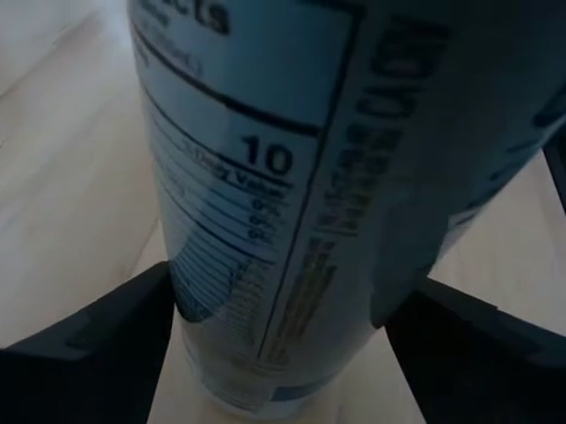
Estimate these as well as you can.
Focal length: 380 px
How far off is the surface at [116, 368] from the surface at [5, 272]?

Around 5.3 inches.

Please tell me the depth of the surface at [386, 345] as seen from the camera.

6.4 inches, roughly.

Find the depth of the surface at [31, 136].

That's 8.4 inches.

How far off is the surface at [412, 298] from the surface at [112, 148]?

~7.4 inches

Tell me how far into the scene the surface at [116, 368] sits, measured from the camera.

I'd say 2.5 inches.

